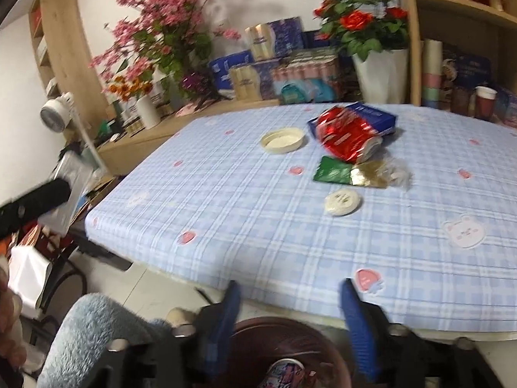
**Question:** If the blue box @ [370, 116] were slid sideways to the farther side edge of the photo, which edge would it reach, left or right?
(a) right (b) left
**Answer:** b

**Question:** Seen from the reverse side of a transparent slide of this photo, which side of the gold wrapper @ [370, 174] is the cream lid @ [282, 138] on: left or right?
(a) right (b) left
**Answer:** a

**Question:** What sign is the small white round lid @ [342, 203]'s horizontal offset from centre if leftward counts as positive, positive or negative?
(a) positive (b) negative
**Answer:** b

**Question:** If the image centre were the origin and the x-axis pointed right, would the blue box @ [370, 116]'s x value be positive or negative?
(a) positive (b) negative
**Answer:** a

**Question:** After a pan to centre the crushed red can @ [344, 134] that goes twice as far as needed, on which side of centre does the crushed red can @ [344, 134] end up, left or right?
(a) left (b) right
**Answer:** a

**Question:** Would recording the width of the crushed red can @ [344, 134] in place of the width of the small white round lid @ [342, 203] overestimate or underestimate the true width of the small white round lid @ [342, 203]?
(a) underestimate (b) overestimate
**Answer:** b

